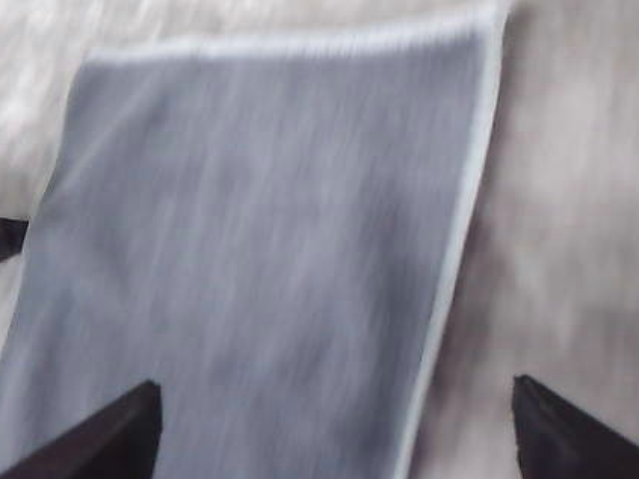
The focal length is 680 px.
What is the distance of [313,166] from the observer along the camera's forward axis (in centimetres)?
21.8

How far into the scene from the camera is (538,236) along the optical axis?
164 millimetres

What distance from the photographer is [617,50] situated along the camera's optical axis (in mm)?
163

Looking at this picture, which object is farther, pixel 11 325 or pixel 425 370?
pixel 11 325

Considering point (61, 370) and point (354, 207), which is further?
point (61, 370)

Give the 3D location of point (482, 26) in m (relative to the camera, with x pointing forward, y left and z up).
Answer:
(0.189, -0.045, 0.059)

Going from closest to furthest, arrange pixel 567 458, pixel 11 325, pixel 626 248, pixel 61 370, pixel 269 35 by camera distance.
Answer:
pixel 567 458 → pixel 626 248 → pixel 269 35 → pixel 61 370 → pixel 11 325

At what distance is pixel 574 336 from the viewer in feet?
0.504

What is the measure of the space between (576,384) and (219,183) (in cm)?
14.3

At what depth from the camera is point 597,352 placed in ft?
0.491

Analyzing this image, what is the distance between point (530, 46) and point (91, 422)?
0.140 metres

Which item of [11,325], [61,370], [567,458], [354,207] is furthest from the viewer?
[11,325]

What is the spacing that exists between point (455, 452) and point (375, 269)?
0.177 ft

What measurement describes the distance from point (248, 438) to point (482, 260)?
91mm

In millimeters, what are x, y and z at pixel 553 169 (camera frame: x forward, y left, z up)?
(166, -57, 17)

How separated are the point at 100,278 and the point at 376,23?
0.498 ft

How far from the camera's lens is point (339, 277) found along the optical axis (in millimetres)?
201

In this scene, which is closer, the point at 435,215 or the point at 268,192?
the point at 435,215

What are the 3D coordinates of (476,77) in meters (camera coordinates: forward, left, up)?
(0.186, -0.043, 0.044)

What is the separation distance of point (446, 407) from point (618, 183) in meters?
0.067

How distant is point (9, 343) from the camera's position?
1.018 ft

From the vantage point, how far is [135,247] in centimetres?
27.1

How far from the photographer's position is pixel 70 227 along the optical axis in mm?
307
